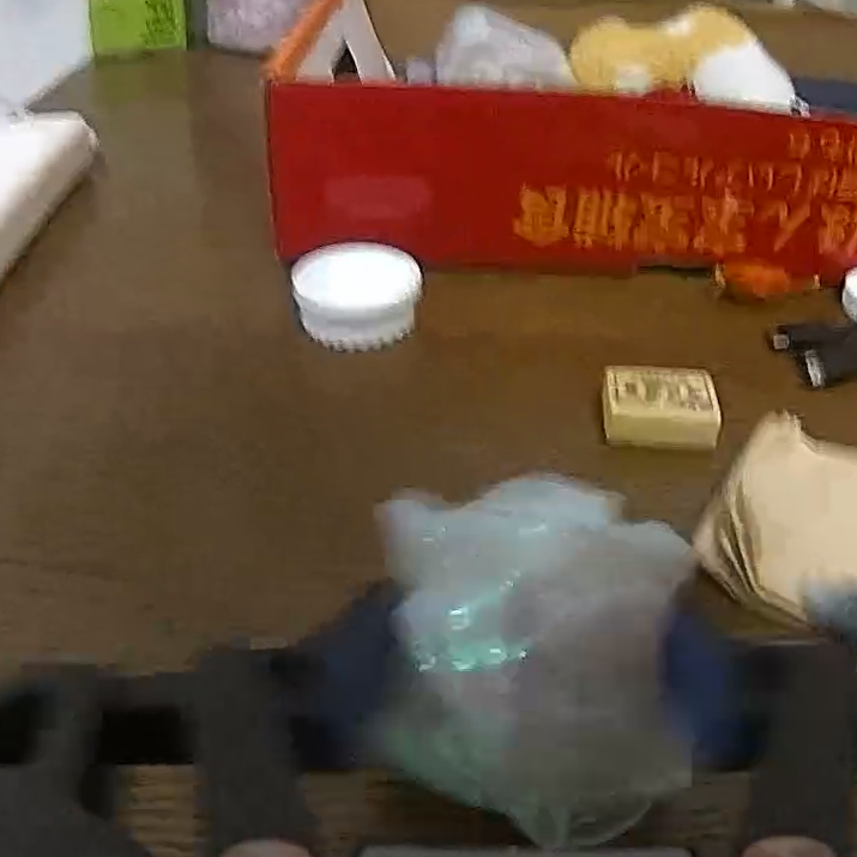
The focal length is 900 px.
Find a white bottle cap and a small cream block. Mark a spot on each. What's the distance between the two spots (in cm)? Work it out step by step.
White bottle cap: pixel (355, 296), depth ≈ 27.5 cm
Small cream block: pixel (668, 409), depth ≈ 24.7 cm
Offset in the image plane ≈ 9.9 cm
Depth offset = 27.5 - 24.7 = 2.8 cm
Distance = √(offset in the image plane² + depth offset²) = √(9.9² + 2.8²) = 10.3 cm
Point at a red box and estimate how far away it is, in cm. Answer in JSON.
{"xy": [462, 176], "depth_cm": 29.9}
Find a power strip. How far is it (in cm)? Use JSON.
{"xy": [8, 171], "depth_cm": 31.8}
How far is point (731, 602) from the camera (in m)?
0.203
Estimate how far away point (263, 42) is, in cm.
56.5
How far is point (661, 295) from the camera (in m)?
0.321
